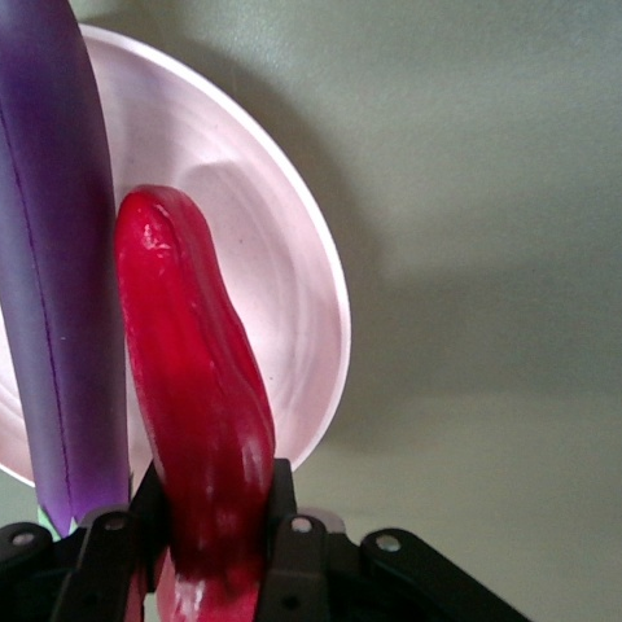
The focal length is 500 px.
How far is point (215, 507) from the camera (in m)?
0.12
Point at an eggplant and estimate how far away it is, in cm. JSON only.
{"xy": [42, 259], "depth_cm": 13.6}
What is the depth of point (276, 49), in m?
0.15
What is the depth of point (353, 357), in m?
0.19
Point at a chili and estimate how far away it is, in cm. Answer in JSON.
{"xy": [195, 416], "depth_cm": 11.9}
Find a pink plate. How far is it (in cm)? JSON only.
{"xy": [262, 287], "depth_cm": 17.8}
